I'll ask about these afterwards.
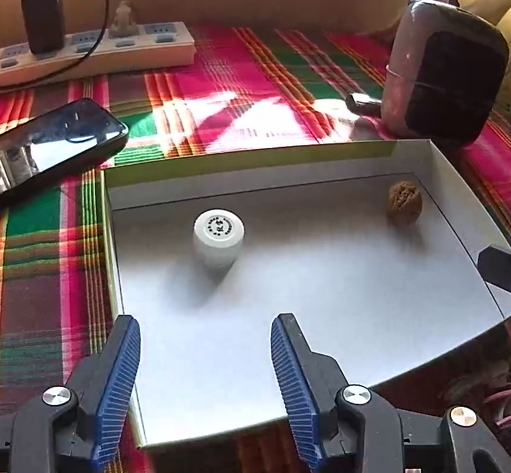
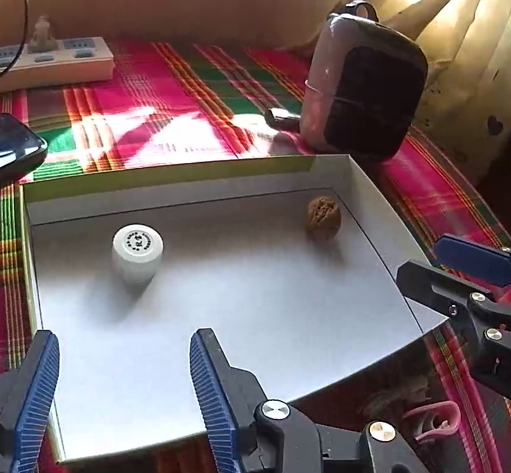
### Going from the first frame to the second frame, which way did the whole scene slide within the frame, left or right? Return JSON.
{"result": "left"}

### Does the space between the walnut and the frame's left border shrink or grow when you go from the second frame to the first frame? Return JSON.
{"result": "grow"}

